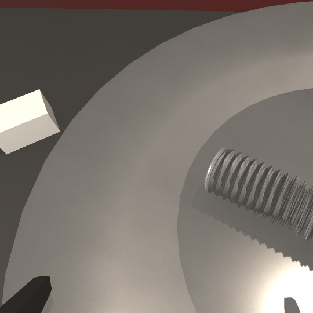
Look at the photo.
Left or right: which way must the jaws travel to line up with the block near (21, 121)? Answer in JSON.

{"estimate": "left"}

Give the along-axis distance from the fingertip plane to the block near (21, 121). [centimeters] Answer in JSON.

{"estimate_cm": 8.1}

